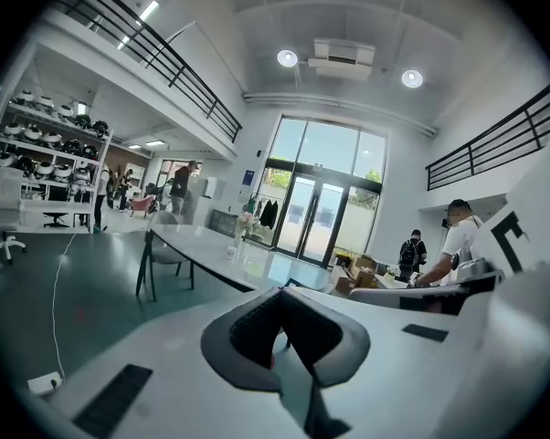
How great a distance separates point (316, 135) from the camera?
12.401 ft

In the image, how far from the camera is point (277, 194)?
13.213ft

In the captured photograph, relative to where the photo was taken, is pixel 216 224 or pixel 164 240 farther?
pixel 216 224

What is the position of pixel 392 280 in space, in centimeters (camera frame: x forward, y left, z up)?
(108.6, -120.2, -63.0)

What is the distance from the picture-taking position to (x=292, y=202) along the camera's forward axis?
12.775 ft

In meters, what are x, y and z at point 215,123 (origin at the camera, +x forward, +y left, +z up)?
(3.138, 1.620, 2.589)

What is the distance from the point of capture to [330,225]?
357.2 centimetres

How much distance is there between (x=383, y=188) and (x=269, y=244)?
3.553 m

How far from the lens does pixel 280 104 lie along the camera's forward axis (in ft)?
12.561

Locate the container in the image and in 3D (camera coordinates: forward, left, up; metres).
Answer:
(228, 253), at (0.829, 0.289, -0.211)

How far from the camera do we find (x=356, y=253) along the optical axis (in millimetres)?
3347

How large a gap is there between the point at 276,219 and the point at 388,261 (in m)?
3.233

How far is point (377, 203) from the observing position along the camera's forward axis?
3.245m

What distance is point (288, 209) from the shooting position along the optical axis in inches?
154.21

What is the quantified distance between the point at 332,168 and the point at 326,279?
2952mm

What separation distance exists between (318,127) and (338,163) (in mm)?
1411

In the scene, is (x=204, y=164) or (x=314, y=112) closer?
(x=314, y=112)

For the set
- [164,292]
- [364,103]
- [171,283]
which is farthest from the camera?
[364,103]
